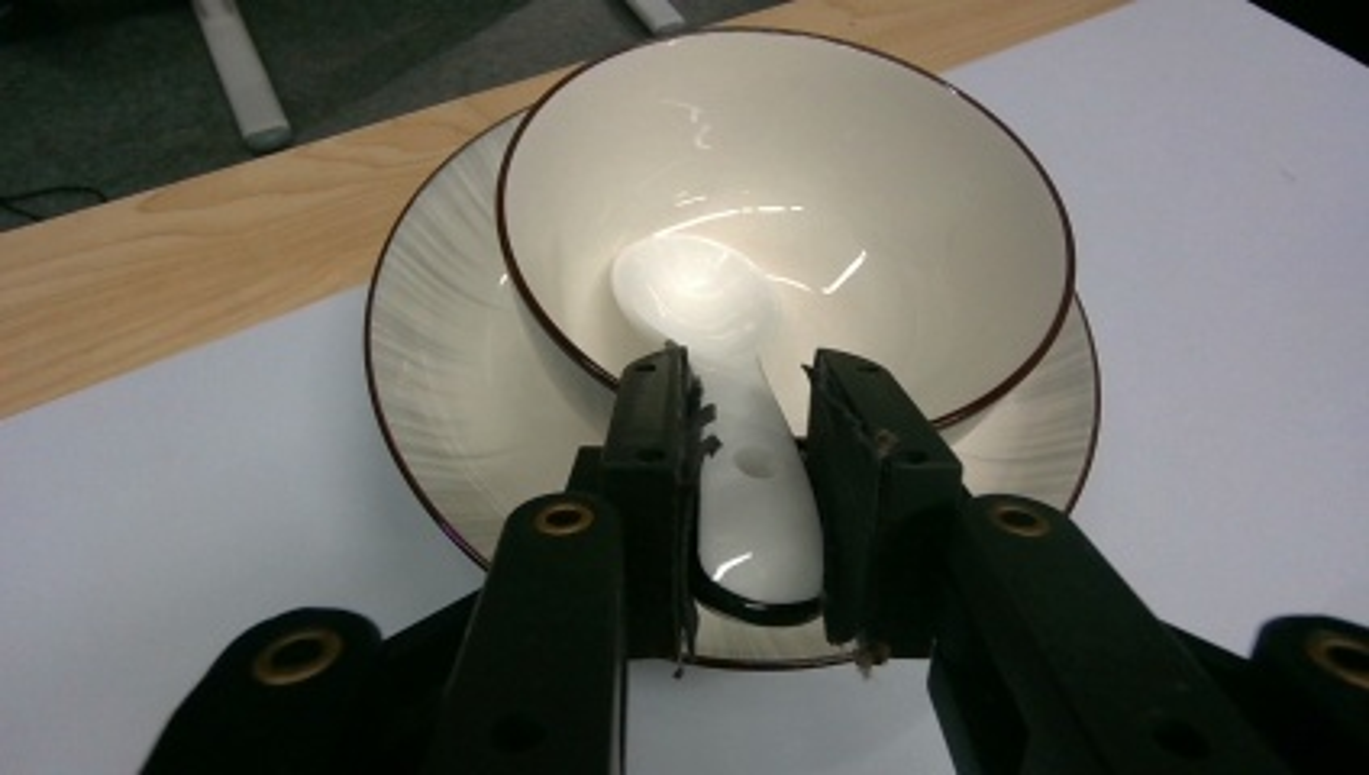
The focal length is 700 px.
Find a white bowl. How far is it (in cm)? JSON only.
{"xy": [776, 143], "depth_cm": 17.9}
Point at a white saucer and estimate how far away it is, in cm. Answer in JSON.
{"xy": [492, 408], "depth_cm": 17.6}
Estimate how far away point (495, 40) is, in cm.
134.1
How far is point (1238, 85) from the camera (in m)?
0.31
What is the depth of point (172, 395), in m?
0.18
